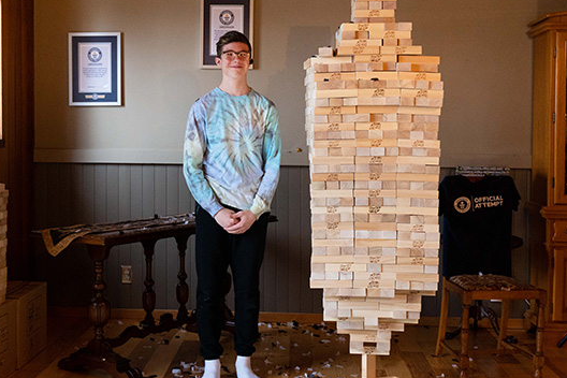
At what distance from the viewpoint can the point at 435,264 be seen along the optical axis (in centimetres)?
286

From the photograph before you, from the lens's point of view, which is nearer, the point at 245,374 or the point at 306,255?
the point at 245,374

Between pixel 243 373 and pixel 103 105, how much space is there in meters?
2.06

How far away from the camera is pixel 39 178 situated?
4437 millimetres

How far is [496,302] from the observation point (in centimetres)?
444

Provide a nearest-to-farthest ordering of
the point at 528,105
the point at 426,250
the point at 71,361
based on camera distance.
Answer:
the point at 426,250 < the point at 71,361 < the point at 528,105

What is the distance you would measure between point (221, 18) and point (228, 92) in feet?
4.27

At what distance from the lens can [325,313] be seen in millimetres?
2915

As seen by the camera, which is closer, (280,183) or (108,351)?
(108,351)

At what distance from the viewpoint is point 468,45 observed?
4.30 metres

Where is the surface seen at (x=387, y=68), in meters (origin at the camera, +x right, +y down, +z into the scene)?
(0.43, -0.51, 2.87)

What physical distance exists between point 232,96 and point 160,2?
1503mm

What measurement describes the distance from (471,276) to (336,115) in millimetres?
1346

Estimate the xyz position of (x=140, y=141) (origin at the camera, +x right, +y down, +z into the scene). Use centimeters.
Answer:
(-92, -31, 439)

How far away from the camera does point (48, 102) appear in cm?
440

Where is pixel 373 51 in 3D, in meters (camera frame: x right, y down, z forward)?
(0.38, -0.58, 2.89)

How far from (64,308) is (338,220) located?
7.91 ft

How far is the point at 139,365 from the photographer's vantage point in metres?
3.52

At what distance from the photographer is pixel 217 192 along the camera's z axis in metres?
3.12

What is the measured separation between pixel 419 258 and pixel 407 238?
94 millimetres

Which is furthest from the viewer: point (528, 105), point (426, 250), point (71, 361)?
point (528, 105)

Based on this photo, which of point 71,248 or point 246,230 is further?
point 71,248

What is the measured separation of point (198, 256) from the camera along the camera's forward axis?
126 inches
